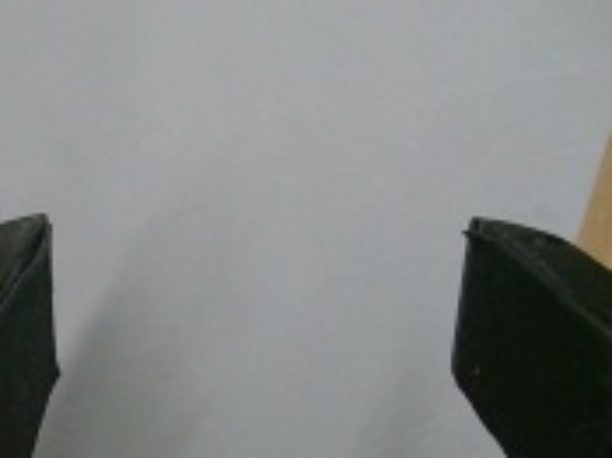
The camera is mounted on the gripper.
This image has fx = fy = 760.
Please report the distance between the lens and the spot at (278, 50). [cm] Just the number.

17.5

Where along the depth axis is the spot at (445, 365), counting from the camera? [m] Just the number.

0.162

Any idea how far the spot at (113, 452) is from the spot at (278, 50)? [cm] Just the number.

9.6

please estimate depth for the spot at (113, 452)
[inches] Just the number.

5.2

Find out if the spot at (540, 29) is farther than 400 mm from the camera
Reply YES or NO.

NO

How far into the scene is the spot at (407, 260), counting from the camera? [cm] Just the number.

16.7

